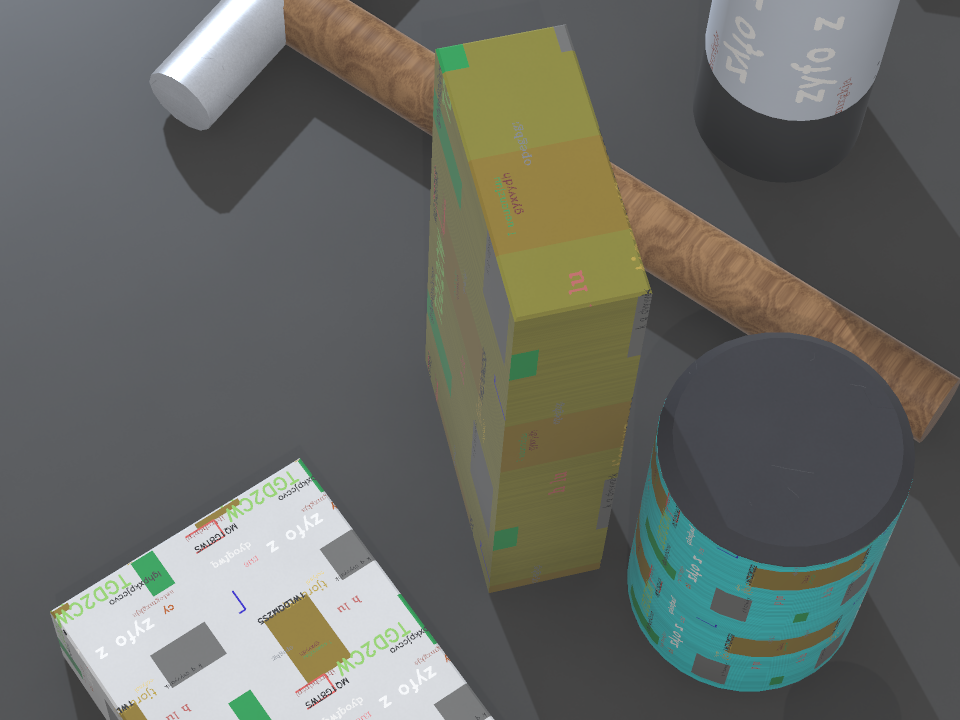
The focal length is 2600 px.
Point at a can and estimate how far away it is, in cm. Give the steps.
Position in the image: (766, 509)
Opposite edges: (647, 473), (883, 551)
Apparent span = sqrt((883 - 647)^2 + (551 - 473)^2) = 249 px
Physical span ≈ 7.1 cm
Depth = focal length * physical span / apparent span = 2600 * 7.1 / 249 = 74.1 cm
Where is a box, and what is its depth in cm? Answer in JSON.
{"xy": [530, 303], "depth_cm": 67.2}
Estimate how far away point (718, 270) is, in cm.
86.4
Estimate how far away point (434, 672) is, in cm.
78.1
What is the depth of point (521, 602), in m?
0.833
